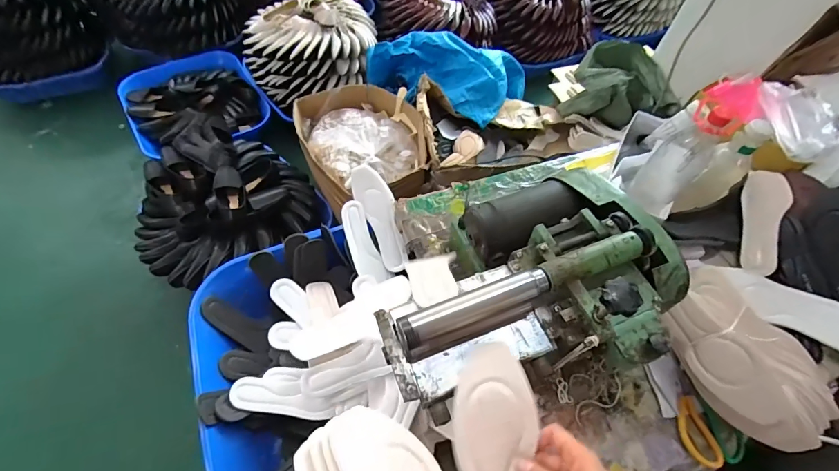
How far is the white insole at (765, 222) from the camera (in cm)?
80.5
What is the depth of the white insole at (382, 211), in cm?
90.3
